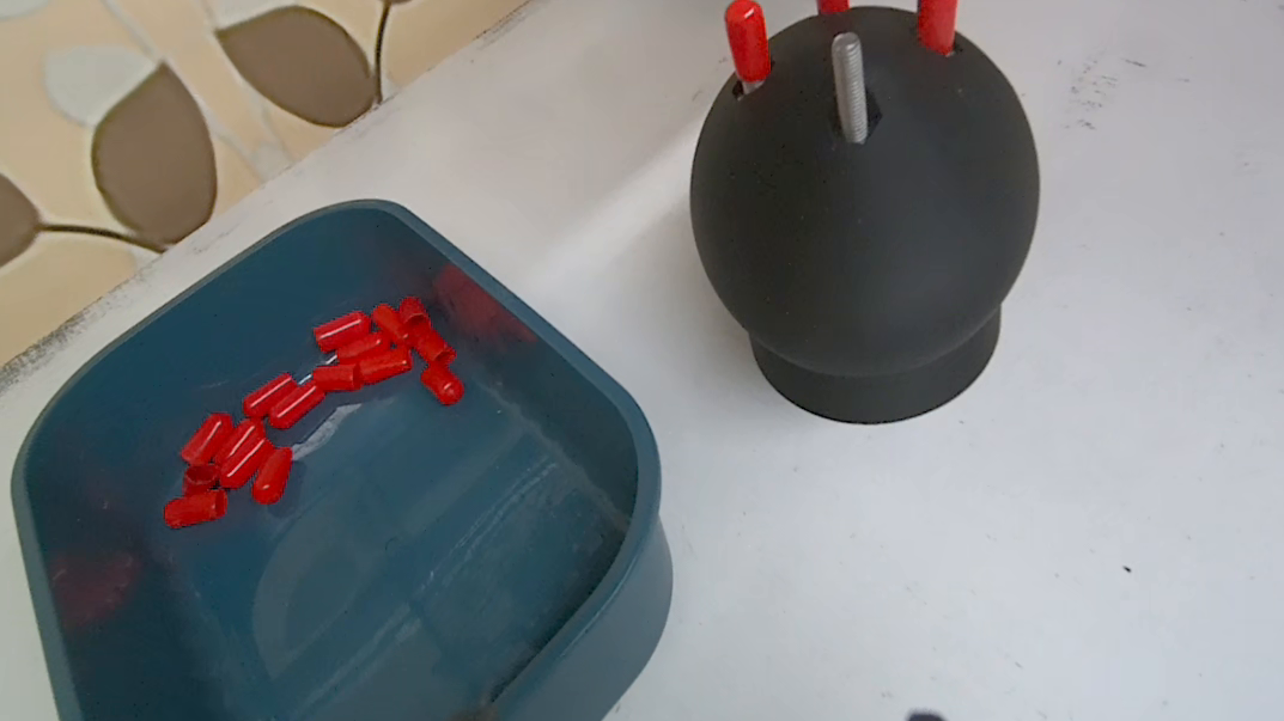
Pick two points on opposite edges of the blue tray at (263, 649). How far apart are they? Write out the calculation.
Physical size ≈ 18.1 cm
Edges: (56, 696), (632, 399)
Size in pixels = √((632 - 56)² + (696 - 399)²) = 648 px
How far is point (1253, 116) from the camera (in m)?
0.35
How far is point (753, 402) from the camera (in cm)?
31.2
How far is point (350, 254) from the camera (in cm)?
36.0
